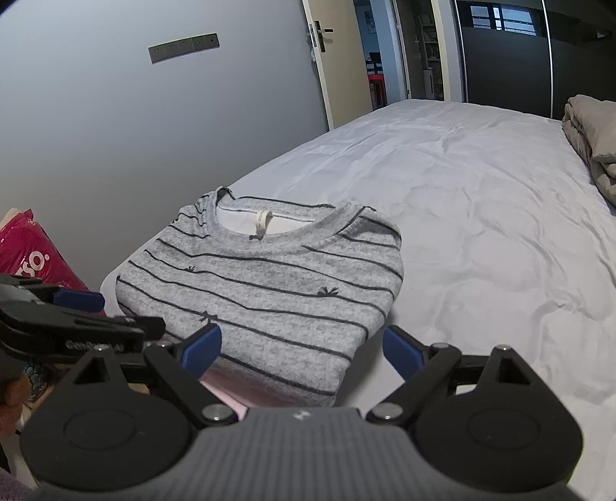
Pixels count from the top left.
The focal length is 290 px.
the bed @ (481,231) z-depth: 0.4 meters.
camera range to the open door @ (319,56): 1.7 meters.
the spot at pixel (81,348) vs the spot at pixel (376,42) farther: The spot at pixel (376,42).
